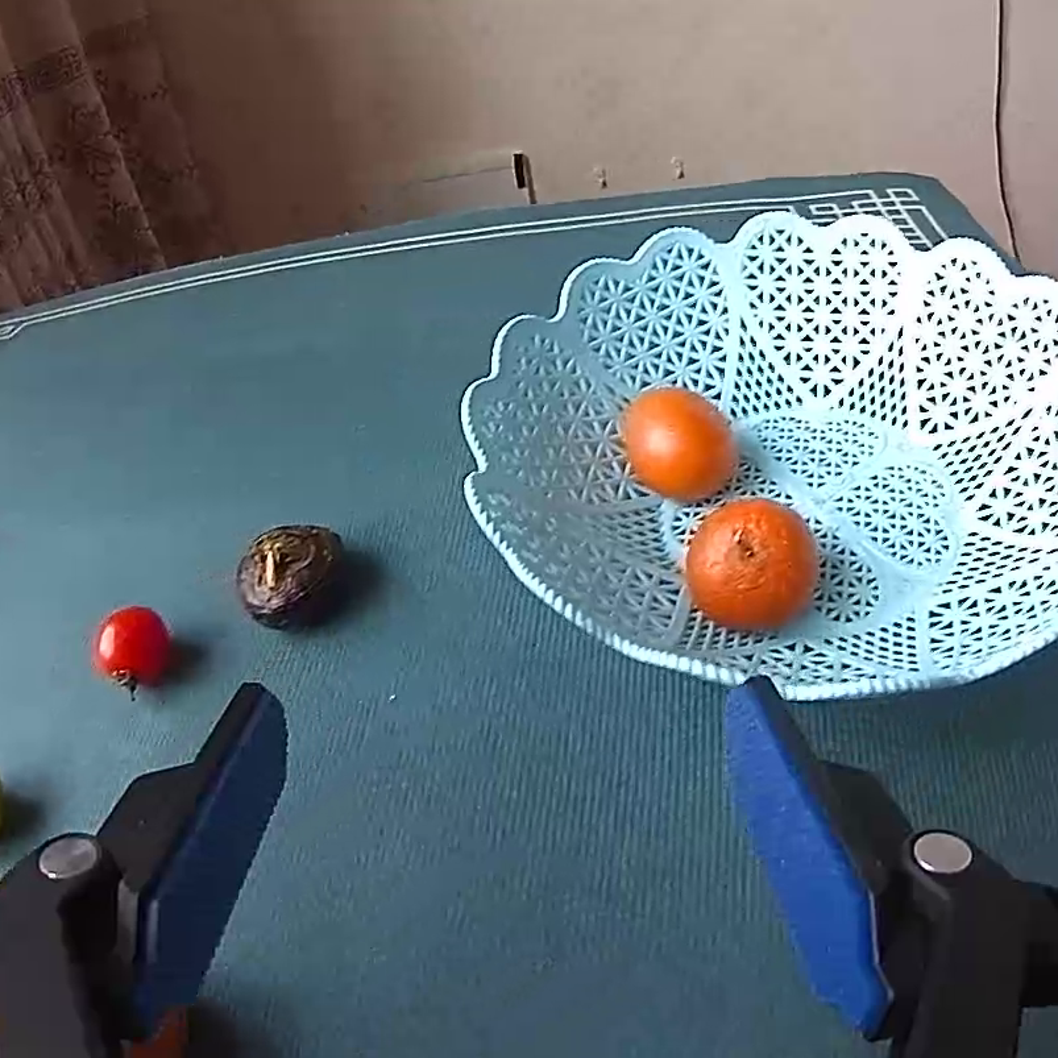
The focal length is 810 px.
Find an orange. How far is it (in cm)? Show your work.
Location: (750, 568)
Opposite edges: (751, 500), (751, 629)
Size in pixels = 629 − 500 = 129 px
True size ≈ 3.6 cm
Depth = focal length × true size / size in pixels = 810 × 3.6 / 129 = 22.6 cm
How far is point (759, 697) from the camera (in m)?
0.106
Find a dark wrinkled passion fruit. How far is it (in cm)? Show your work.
Location: (289, 573)
Opposite edges: (289, 526), (289, 626)
Size in pixels = 626 − 526 = 100 px
True size ≈ 3.5 cm
Depth = focal length × true size / size in pixels = 810 × 3.5 / 100 = 28.4 cm
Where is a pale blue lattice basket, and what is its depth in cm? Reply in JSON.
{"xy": [970, 461], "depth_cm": 25.6}
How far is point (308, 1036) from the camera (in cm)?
16.8
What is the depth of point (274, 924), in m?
0.194
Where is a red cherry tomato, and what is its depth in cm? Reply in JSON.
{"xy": [135, 646], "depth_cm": 25.5}
